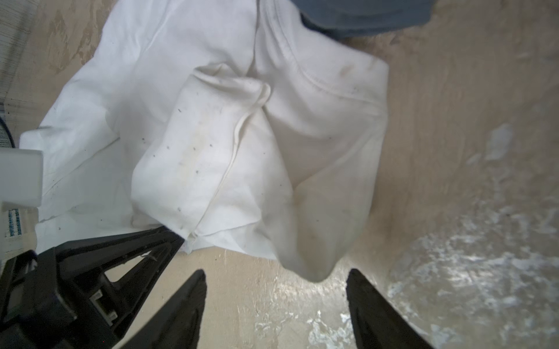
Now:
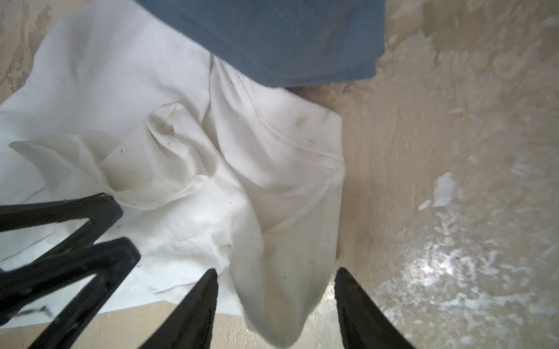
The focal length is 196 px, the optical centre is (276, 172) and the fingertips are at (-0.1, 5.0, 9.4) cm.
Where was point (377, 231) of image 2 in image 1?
[417, 186]
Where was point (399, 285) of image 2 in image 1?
[436, 241]
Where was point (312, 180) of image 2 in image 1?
[352, 129]
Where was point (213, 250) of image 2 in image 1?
[251, 198]
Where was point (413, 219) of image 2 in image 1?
[459, 174]
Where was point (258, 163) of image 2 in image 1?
[298, 114]
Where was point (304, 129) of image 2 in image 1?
[348, 78]
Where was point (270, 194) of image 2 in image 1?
[309, 143]
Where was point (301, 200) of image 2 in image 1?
[339, 150]
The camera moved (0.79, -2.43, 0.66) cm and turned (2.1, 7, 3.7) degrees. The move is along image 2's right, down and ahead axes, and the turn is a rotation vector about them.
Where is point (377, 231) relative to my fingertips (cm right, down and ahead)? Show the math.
Same point in image 1: (417, 186)
Lens distortion: small
Without the rotation = (417, 186) rotated by (-2.1, -7, -3.7) degrees = (384, 184)
Shift in y = 184 − 231 = -47 px
Pixels from centre = 184 − 172 = 12 px
Depth = (focal length × move down − pixels from centre × move ahead) ÷ shift = (196 × (-2.43) − 12 × 0.66) ÷ (-47) = (-476.28 − 7.92) ÷ (-47) = -484.2 ÷ (-47) = 10.3 cm
Right of the camera ≈ 5.3 cm
Down from the camera ≈ 2.9 cm
From the fingertips = (right, down, depth) − fingertips = (5.3, 2.9, 10.3) − (-0.1, 5.0, 9.4) = (5.4, -2.1, 0.9) cm
Between the fingers? no
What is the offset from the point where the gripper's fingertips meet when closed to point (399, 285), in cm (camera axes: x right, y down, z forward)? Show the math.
Same point in image 1: (436, 241)
Lens distortion: small
Without the rotation = (436, 241) rotated by (-2.1, -7, -3.7) degrees = (405, 234)
Shift in y = 234 − 285 = -51 px
Pixels from centre = 234 − 172 = 62 px
Depth = (focal length × move down − pixels from centre × move ahead) ÷ shift = (196 × (-2.43) − 62 × 0.66) ÷ (-51) = (-476.28 − 40.92) ÷ (-51) = -517.2 ÷ (-51) = 10.1 cm
Right of the camera ≈ 6.3 cm
Down from the camera ≈ 5.5 cm
From the fingertips = (right, down, depth) − fingertips = (6.3, 5.5, 10.1) − (-0.1, 5.0, 9.4) = (6.4, 0.5, 0.7) cm
Between the fingers? no
